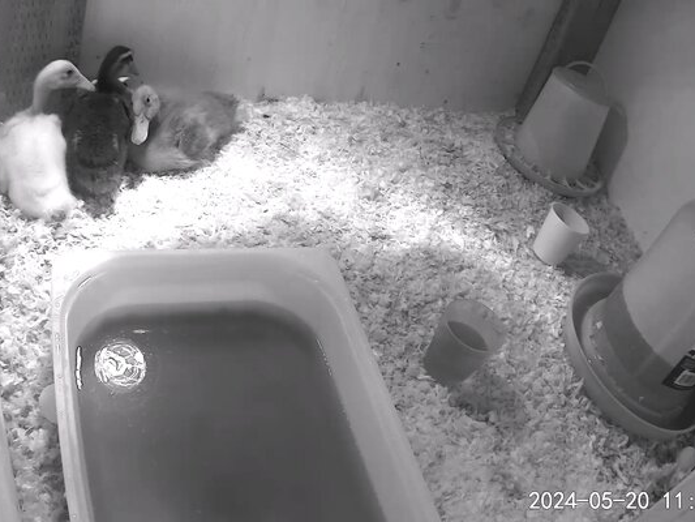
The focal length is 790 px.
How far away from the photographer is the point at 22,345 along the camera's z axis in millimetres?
1379

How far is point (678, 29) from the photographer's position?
201cm

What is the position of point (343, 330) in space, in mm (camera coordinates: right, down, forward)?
(-8, 135, 1534)

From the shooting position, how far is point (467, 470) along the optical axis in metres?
1.43

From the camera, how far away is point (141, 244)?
164cm

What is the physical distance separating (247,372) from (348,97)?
97cm

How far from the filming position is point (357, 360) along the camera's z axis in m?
1.48

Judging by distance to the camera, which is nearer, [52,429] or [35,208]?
[52,429]

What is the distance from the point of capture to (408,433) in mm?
1462

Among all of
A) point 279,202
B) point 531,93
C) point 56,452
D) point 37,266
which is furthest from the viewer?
point 531,93

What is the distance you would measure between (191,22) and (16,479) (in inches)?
45.1

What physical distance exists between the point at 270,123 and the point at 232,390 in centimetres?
81

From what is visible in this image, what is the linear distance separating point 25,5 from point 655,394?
1473 mm

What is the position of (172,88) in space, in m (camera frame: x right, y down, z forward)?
(-0.43, -0.42, 1.93)

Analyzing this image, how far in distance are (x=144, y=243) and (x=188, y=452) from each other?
49 centimetres

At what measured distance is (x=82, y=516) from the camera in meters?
1.12

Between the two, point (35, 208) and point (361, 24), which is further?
point (361, 24)

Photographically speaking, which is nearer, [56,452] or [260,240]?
[56,452]

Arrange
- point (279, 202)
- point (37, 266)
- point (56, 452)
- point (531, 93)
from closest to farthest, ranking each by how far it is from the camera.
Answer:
point (56, 452)
point (37, 266)
point (279, 202)
point (531, 93)

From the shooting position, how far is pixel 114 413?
1.36m

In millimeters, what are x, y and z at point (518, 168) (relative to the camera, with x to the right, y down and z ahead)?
(456, -246, 2136)

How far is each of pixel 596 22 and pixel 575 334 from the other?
0.98 m

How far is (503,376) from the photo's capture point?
162cm
